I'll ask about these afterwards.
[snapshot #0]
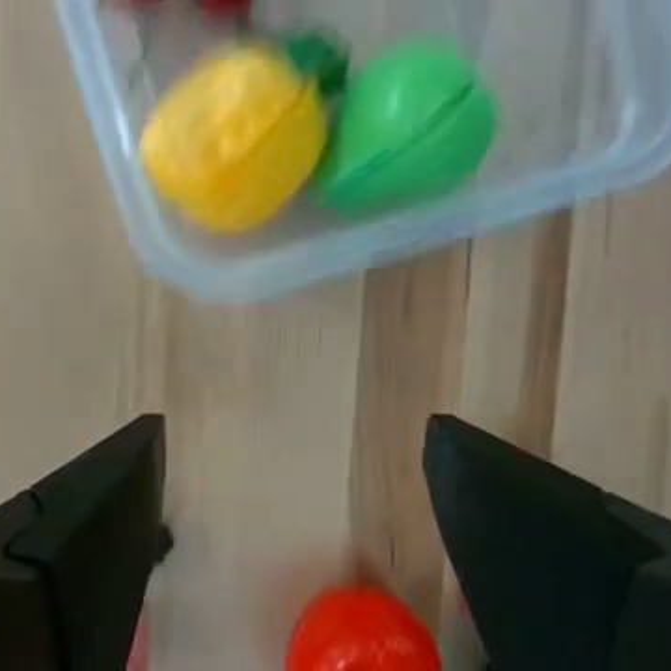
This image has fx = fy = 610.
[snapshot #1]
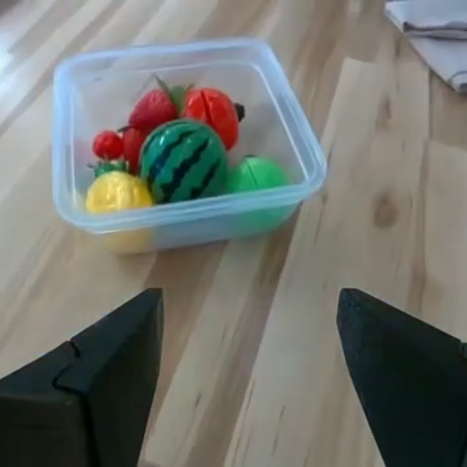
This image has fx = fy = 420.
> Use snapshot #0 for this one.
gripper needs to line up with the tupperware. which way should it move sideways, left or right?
right
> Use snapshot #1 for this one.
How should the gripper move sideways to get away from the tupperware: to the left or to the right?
right
